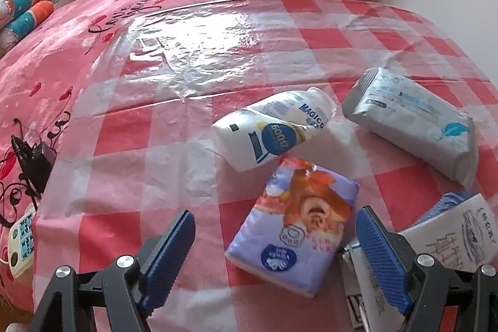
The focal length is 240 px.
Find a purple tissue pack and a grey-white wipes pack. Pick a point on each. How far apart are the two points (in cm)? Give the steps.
Purple tissue pack: at (298, 225), depth ~ 12.3 cm
Grey-white wipes pack: at (413, 122), depth ~ 17.7 cm
Difference in the image plane ~ 12.0 cm
Depth difference = 17.7 - 12.3 = 5.4 cm
Total distance = sqrt(difference in the image plane**2 + depth difference**2) = sqrt(12.0**2 + 5.4**2) = 13.2 cm
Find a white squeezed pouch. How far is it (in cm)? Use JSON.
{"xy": [273, 130], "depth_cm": 15.2}
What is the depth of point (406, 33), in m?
0.328
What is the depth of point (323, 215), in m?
0.127
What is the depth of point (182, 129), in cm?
19.2
